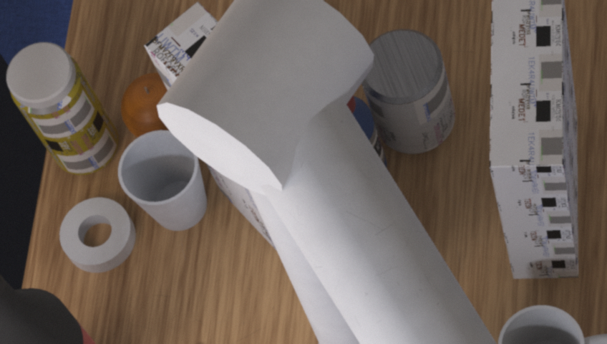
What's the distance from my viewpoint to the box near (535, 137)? 1.48 meters
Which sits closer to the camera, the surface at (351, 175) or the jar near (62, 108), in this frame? The surface at (351, 175)
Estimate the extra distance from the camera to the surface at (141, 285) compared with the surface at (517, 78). 0.24 meters
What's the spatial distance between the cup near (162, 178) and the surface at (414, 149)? 0.23 meters
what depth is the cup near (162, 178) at 1.77 meters
